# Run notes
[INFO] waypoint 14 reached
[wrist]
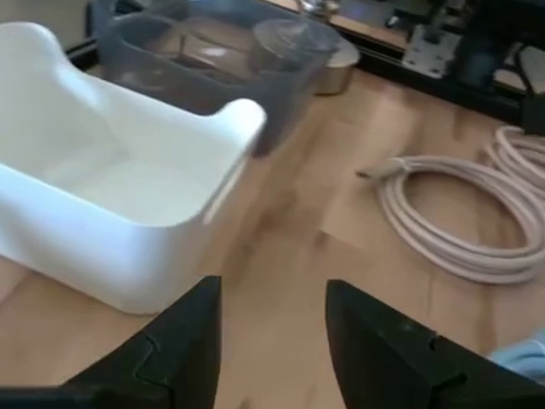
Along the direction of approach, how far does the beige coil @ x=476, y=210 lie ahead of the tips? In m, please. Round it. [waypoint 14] 0.27 meters
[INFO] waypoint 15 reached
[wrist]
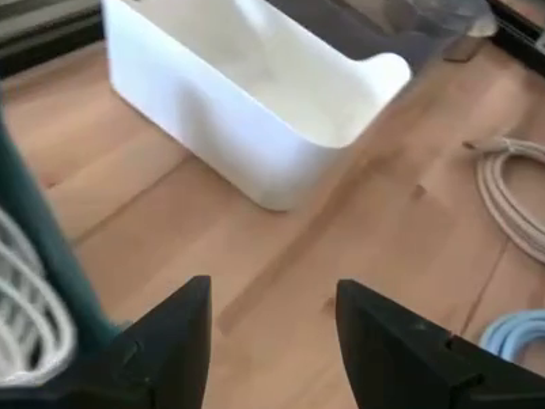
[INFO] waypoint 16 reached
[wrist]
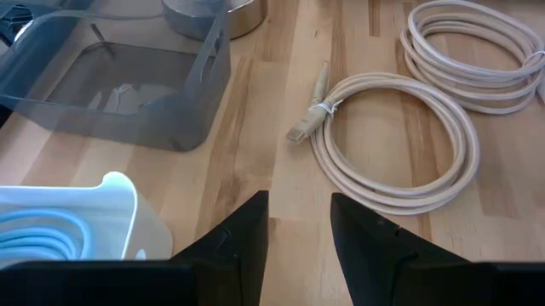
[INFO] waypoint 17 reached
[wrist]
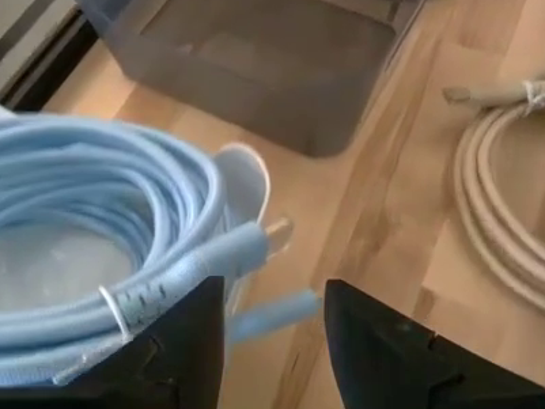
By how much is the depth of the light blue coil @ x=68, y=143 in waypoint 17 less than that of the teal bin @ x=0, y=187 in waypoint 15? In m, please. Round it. 0.05 meters
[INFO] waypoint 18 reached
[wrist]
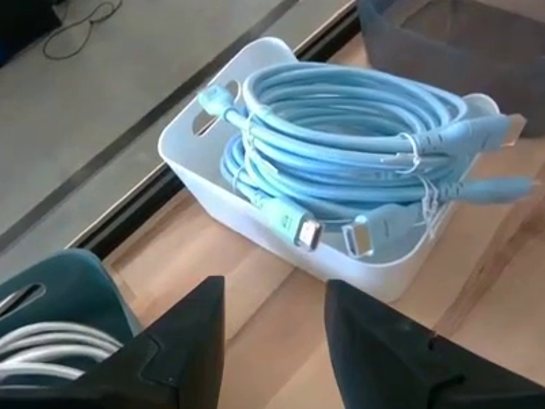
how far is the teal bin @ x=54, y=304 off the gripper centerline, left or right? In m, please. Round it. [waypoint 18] 0.14 meters left
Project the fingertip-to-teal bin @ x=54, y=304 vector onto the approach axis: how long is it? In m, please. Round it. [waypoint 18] 0.18 meters
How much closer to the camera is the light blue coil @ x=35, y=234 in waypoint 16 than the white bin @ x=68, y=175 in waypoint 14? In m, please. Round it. 0.12 meters
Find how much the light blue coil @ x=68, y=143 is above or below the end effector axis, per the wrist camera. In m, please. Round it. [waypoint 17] 0.02 meters up
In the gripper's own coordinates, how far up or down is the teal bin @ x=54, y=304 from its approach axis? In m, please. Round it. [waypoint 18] 0.11 meters down
